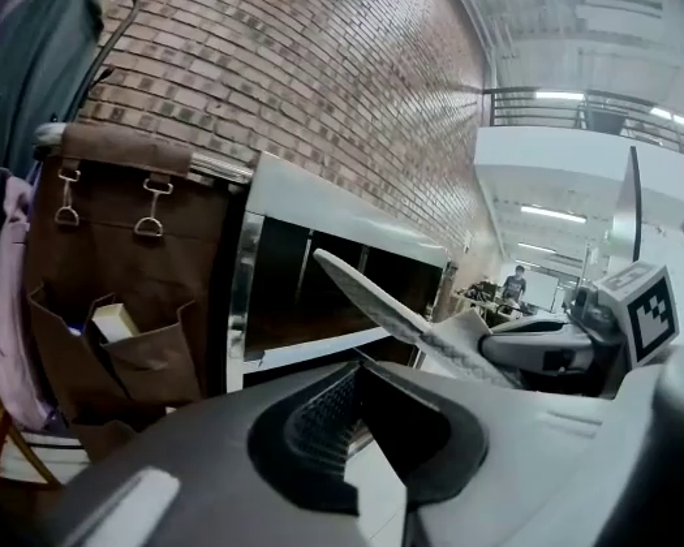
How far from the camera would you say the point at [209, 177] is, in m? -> I'd say 0.199m.
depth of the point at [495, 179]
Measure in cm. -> It's roughly 235.4cm from the lens.
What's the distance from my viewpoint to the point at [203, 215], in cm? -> It's 21.4cm away.
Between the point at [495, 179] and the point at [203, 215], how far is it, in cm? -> Roughly 359.6cm.
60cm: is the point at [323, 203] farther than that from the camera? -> no
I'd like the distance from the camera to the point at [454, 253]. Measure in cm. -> Maybe 224.5cm.
